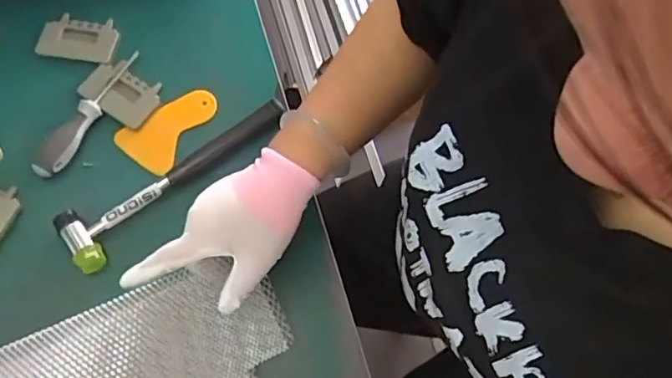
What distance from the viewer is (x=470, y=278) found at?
0.344 meters

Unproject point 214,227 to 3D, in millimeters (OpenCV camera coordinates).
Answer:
(-99, 31, 459)

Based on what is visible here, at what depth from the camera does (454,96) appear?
1.094 feet

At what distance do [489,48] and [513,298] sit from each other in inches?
5.45

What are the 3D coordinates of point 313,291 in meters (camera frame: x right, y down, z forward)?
(-0.021, 0.094, 0.523)

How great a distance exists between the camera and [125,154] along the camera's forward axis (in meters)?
0.576

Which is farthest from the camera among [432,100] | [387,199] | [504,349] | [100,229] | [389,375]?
[389,375]

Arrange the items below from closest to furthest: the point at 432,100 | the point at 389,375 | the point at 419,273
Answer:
the point at 432,100 → the point at 419,273 → the point at 389,375

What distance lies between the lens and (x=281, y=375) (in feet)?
1.626

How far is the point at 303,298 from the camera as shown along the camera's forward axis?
0.520 metres

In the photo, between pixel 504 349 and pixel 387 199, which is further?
pixel 387 199

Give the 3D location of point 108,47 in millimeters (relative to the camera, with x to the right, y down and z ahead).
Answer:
(-249, -155, 620)

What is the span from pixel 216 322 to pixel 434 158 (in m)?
0.264

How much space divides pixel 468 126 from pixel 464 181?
3.3cm

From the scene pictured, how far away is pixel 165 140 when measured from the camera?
578 millimetres

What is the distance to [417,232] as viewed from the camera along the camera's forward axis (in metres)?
0.371

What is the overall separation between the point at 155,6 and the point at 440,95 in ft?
1.434

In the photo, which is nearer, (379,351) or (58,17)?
(58,17)

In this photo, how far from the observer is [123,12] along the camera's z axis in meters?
0.640

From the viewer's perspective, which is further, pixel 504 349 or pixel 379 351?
pixel 379 351

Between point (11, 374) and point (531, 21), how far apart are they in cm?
47.4

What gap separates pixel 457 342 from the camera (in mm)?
351

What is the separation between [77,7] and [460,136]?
0.507 meters
